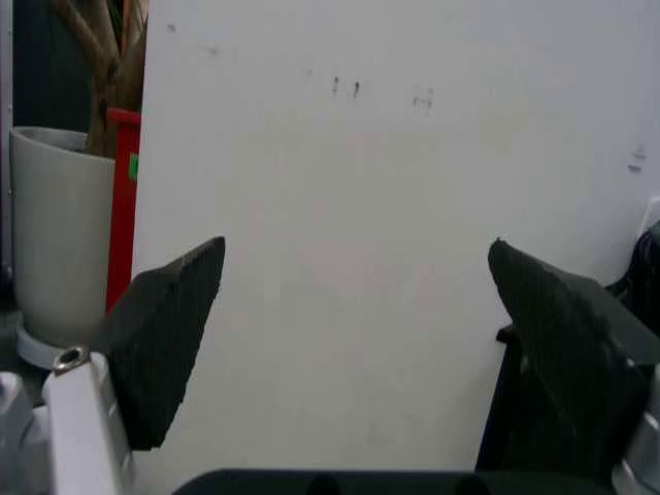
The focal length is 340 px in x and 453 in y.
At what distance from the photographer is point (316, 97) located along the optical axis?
483 mm

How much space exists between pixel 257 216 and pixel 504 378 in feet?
1.333

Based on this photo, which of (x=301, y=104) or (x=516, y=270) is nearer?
(x=516, y=270)

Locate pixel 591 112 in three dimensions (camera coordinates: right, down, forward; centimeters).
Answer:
(34.4, -13.2, 43.2)

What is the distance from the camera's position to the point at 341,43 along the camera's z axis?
0.469 meters

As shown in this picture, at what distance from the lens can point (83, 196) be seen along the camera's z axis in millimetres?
761

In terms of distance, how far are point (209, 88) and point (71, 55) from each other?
825 millimetres

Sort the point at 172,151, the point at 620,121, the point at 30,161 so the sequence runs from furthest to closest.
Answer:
the point at 30,161
the point at 172,151
the point at 620,121

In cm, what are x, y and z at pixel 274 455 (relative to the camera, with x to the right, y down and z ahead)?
(-9.0, 26.4, 56.5)

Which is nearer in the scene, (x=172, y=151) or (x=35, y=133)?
(x=172, y=151)

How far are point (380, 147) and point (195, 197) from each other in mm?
293

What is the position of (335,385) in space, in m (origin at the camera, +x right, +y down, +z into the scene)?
(0.013, 0.164, 0.532)

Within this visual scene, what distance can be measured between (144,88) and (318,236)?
0.322 meters

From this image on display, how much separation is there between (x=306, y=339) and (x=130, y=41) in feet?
2.784

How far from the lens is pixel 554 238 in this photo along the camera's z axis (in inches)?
17.97

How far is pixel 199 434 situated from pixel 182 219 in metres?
0.284

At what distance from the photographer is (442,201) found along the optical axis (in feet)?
1.554

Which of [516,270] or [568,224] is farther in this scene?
[568,224]

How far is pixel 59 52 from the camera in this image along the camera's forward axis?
996 mm

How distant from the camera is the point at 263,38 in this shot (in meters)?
0.484

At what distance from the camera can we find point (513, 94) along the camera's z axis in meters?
0.444

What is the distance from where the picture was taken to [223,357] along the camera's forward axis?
556 mm

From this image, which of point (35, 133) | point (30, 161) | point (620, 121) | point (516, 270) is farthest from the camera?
point (35, 133)
